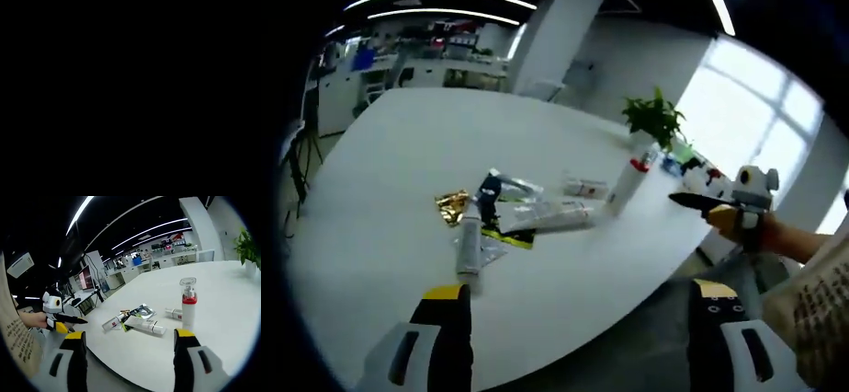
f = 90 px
Prompt: What distance separates the long white tube near column 145, row 325 from the camera? Use a full sentence.
Response: The long white tube near column 145, row 325 sits 28.4cm from the camera.

Prompt: If you stretched a string from the dark sachets near column 141, row 311 straight to the long white tube near column 145, row 325, how long would it be? Use a full sentence.
Response: From the dark sachets near column 141, row 311 to the long white tube near column 145, row 325 it is 13.4cm.

Prompt: ok so the spot at pixel column 107, row 364 and the tall white bottle near column 188, row 303, which one is further away from the camera in this shot
Use a full sentence.
Response: As for the spot at pixel column 107, row 364 and the tall white bottle near column 188, row 303, the farther away is the spot at pixel column 107, row 364.

Prompt: distance the tall white bottle near column 188, row 303 and the spot at pixel column 110, row 292
Use a full sentence.
Response: Going straight from the tall white bottle near column 188, row 303 to the spot at pixel column 110, row 292 covers 392.7cm.

Prompt: What's the range from the camera to the spot at pixel column 112, row 331? Use a full sentence.
Response: The spot at pixel column 112, row 331 lies at roughly 36.2cm from the camera.

